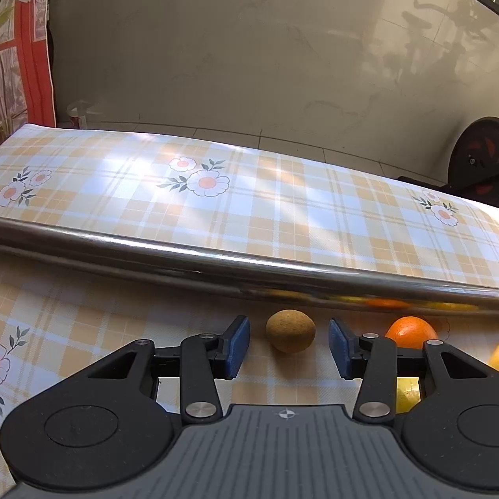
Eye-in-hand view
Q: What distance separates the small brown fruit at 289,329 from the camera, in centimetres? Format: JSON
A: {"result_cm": 15.9}
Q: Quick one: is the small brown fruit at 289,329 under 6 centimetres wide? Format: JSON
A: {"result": true}
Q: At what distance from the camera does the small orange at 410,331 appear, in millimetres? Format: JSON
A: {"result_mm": 163}
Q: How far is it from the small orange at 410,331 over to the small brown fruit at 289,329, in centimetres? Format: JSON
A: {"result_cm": 7.3}
